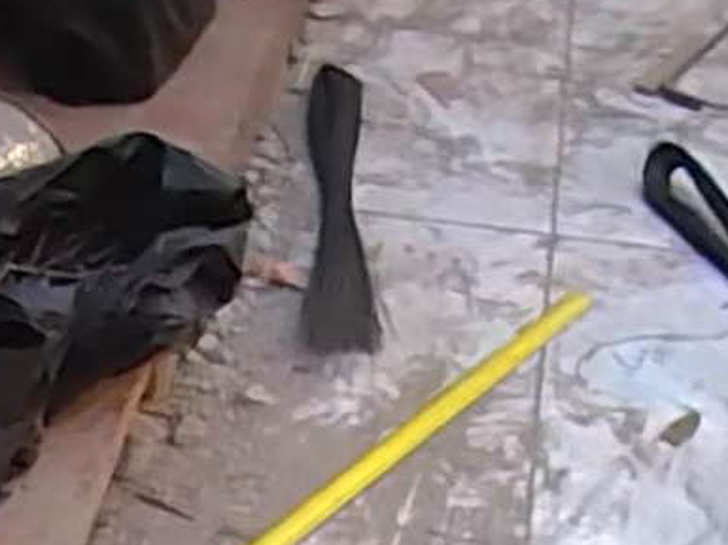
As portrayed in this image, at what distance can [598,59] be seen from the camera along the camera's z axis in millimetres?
1560

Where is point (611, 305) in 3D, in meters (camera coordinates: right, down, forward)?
(0.218, 0.030, 1.152)

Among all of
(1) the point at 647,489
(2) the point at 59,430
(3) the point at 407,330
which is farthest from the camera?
(3) the point at 407,330

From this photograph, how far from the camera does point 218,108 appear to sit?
126.5 centimetres

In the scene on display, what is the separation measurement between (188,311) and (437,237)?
0.425 metres

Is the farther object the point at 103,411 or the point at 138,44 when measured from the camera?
the point at 138,44

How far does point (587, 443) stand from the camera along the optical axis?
100.8 centimetres

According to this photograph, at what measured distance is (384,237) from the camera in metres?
1.226

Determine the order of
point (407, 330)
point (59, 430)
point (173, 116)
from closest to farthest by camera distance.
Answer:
point (59, 430)
point (407, 330)
point (173, 116)

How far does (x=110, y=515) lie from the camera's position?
3.004 feet

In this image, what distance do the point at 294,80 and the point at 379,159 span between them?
7.93 inches

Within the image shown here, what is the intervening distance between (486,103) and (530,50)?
0.149 meters

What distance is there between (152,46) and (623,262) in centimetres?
47.1

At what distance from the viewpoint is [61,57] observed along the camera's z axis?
1.191 metres

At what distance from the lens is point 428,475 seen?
96.8 centimetres

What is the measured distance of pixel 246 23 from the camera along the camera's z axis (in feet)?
4.597

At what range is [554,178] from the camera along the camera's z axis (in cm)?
132.5

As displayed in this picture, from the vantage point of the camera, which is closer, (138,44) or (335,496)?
(335,496)

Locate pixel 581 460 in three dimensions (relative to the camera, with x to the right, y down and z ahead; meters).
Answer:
(0.167, 0.145, 0.996)

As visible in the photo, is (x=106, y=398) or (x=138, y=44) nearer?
(x=106, y=398)

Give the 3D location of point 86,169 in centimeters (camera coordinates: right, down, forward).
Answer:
(-20.2, -7.5, 94.1)

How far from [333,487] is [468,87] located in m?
0.654

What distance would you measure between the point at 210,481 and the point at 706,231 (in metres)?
0.576
